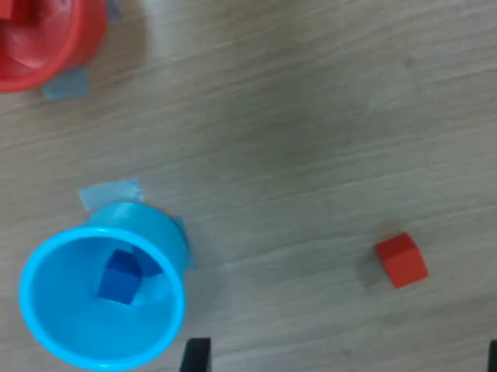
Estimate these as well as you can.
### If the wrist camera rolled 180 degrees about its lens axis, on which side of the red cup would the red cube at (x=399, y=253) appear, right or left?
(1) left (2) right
1

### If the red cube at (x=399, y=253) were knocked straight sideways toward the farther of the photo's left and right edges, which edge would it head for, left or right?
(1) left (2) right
1

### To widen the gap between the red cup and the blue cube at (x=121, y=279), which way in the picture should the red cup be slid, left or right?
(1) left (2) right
1

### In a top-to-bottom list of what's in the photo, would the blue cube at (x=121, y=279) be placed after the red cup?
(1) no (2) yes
2

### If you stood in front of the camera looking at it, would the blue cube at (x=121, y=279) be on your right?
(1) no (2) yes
2

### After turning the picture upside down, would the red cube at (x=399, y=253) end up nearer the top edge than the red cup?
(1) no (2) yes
2

